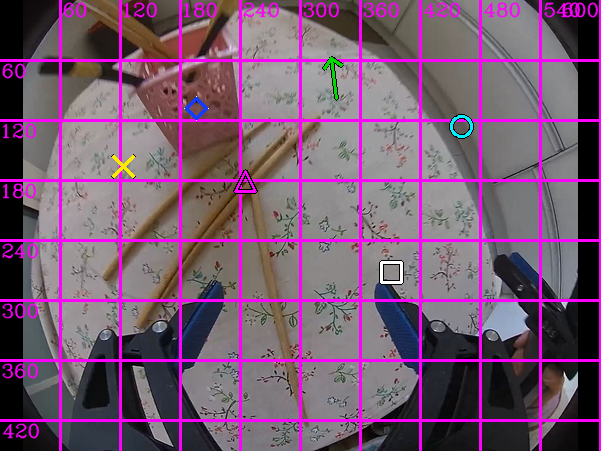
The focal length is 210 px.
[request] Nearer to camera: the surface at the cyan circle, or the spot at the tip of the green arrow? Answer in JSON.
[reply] {"answer": "spot at the tip of the green arrow"}
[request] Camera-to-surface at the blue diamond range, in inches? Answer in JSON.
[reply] {"answer_in": 5.2}
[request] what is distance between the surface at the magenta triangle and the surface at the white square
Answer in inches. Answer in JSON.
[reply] {"answer_in": 6.4}
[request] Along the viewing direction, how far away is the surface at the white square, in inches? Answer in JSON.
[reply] {"answer_in": 7.6}
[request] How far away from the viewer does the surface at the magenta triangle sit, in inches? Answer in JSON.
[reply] {"answer_in": 7.3}
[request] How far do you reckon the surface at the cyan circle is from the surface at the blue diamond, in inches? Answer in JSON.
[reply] {"answer_in": 32.2}
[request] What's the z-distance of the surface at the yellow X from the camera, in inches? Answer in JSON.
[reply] {"answer_in": 6.7}
